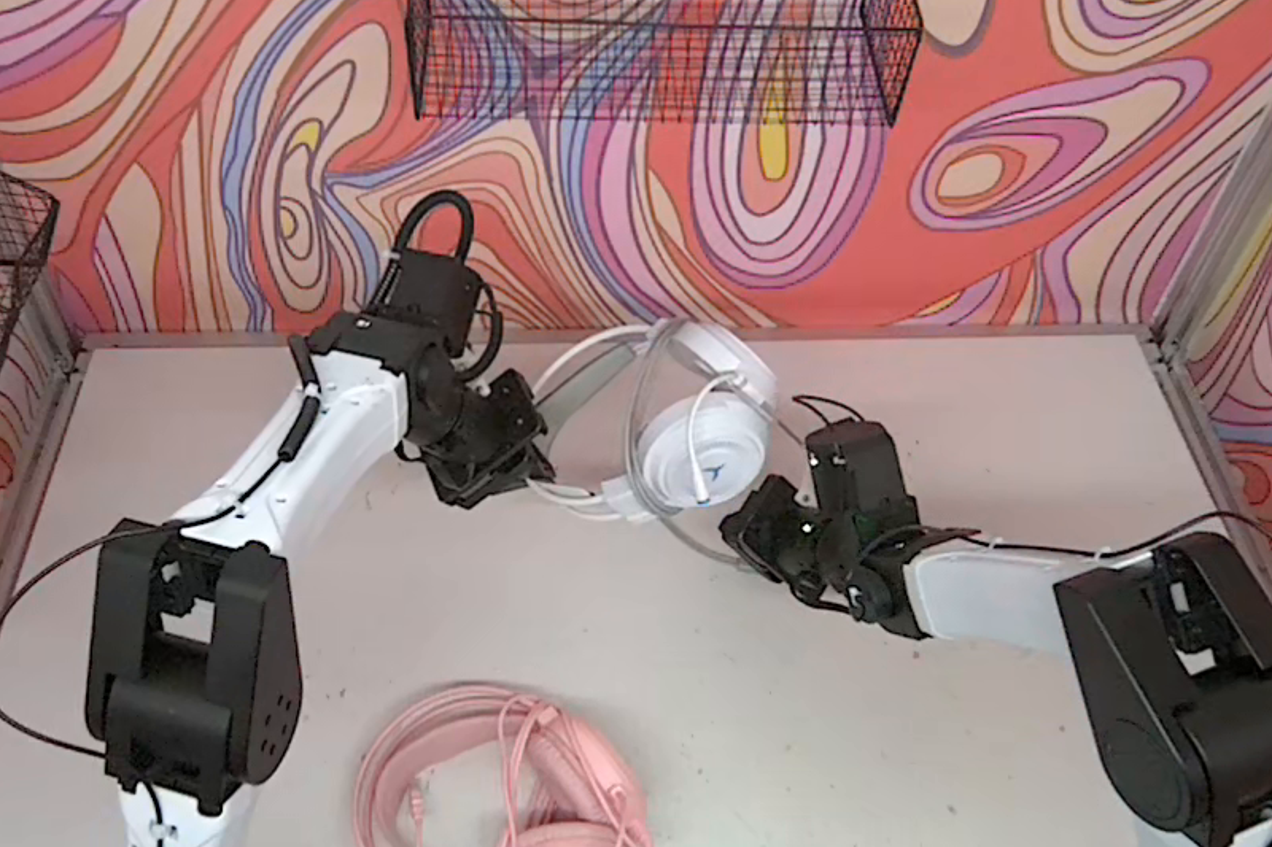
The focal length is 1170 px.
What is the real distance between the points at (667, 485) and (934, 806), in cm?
33.6
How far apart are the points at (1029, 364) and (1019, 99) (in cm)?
32.0
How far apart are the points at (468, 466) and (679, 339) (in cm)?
18.9
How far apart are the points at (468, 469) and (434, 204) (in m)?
0.20
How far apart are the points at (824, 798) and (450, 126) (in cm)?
68.5
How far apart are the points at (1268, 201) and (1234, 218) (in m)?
0.03
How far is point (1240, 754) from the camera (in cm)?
53.9
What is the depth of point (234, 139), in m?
1.10
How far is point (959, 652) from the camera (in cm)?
100.0
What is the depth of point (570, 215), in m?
1.18
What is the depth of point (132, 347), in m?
1.27
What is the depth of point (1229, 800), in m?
0.55
